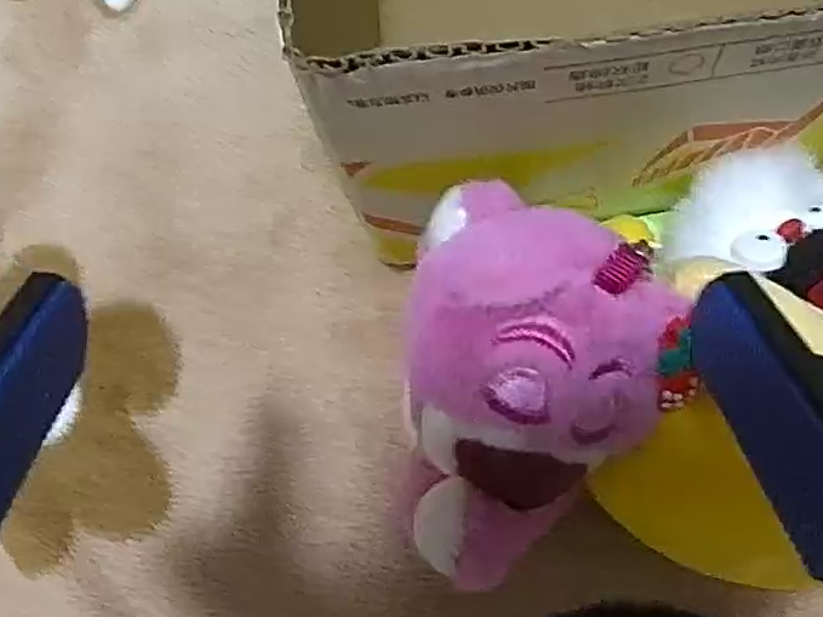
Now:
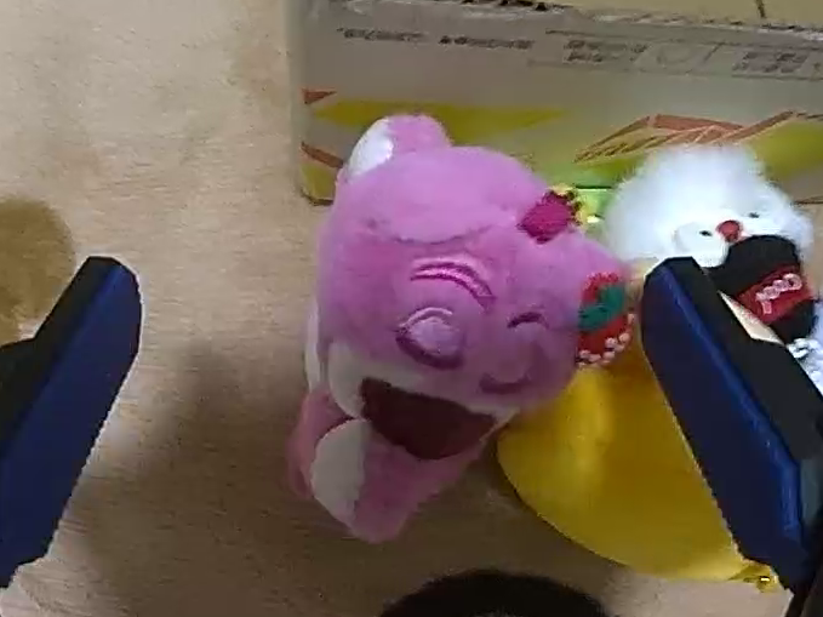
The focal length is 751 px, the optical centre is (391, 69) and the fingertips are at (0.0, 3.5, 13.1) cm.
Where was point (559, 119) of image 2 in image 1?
[601, 149]
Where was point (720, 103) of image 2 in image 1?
[757, 103]
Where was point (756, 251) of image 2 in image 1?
[821, 245]
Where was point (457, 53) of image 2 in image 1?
[474, 105]
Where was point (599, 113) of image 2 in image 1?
[638, 136]
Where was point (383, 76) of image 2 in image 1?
[409, 138]
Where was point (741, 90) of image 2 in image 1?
[772, 85]
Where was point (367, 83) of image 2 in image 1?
[403, 147]
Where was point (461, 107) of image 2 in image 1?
[502, 155]
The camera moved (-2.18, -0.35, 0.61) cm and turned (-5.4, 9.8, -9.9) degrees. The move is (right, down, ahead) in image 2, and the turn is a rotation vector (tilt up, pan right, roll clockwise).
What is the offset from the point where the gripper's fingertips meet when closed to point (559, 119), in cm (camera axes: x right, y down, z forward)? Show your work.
In image 1: (601, 149)
Lens distortion: small
Corrected for the turn = (601, 149) rotated by (5.4, -9.8, 9.9) degrees = (457, 99)
Shift in x = 457 - 559 = -102 px
Pixels from centre = 457 - 391 = 66 px
Depth = (focal length × move right - pixels from centre × move ahead) / shift = (751 × (-2.18) - 66 × 0.61) / (-102) = (-1637.18 - 40.26) / (-102) = -1677.44 / (-102) = 16.4 cm
Right of the camera = (x - centre x) × depth / focal length = (559 - 391) × 16.4 / 751 = 3.7 cm
Down from the camera = (y - centre y) × depth / focal length = (119 - 69) × 16.4 / 751 = 1.1 cm
Offset = (right, down, depth) - fingertips = (3.7, 1.1, 16.4) - (0.0, 3.5, 13.1) = (3.7, -2.4, 3.3) cm
Between the fingers? no
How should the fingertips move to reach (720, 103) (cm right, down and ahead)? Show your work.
In image 1: (757, 103)
Lens distortion: significant, but it mostly cancels in the depth
Corrected for the turn = (757, 103) rotated by (5.4, -9.8, 9.9) degrees = (604, 80)
Shift in x = 604 - 720 = -116 px
Pixels from centre = 604 - 391 = 213 px
Depth = (focal length × move right - pixels from centre × move ahead) / shift = (751 × (-2.18) - 213 × 0.61) / (-116) = (-1637.18 - 129.93) / (-116) = -1767.11 / (-116) = 15.2 cm
Right of the camera ≈ 7.2 cm
Down from the camera ≈ 0.8 cm
Offset = (right, down, depth) - fingertips = (7.2, 0.8, 15.2) - (0.0, 3.5, 13.1) = (7.2, -2.7, 2.1) cm
Between the fingers? no
